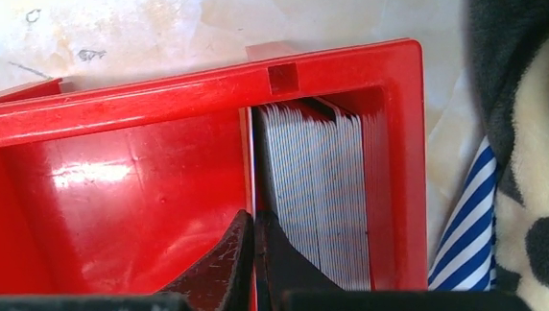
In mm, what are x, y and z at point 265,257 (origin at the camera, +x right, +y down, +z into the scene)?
(-2, 25, 101)

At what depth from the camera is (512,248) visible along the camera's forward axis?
175 mm

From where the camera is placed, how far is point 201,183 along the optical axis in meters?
0.188

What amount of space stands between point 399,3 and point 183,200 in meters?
0.126

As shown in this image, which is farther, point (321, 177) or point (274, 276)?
point (321, 177)

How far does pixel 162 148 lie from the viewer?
0.181 metres

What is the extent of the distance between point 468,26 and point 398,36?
0.031 meters

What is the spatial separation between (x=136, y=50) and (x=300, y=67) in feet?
0.306

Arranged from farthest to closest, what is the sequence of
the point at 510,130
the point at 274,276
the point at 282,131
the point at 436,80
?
the point at 436,80, the point at 510,130, the point at 282,131, the point at 274,276

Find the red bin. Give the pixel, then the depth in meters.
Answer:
[150,103], 0.105 meters

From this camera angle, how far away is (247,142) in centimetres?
16.3

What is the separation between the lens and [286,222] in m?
0.143

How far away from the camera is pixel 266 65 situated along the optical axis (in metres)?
0.104

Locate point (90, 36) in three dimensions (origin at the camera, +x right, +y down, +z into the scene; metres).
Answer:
(-0.074, -0.048, 0.167)

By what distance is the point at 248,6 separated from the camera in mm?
169

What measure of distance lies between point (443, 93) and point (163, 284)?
159mm

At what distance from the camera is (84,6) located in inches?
6.42

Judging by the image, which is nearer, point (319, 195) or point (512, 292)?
point (319, 195)
